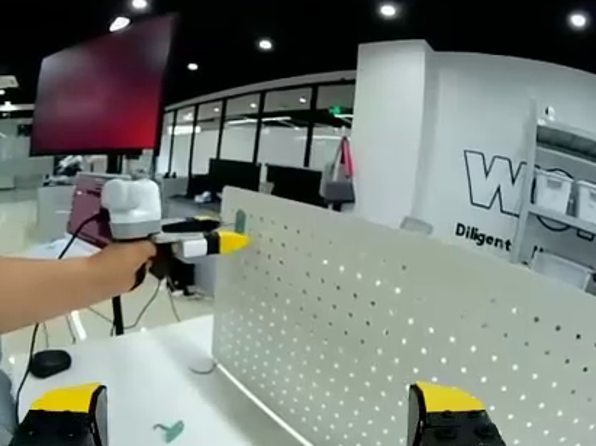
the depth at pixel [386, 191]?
8.5 feet
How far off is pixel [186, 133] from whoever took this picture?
18.4 feet
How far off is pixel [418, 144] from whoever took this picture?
7.8 feet
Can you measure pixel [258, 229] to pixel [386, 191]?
7.5 feet
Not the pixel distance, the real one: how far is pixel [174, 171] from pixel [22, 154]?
10.8 feet
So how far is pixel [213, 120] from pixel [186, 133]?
2.6 feet
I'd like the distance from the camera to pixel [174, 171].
18.9 feet
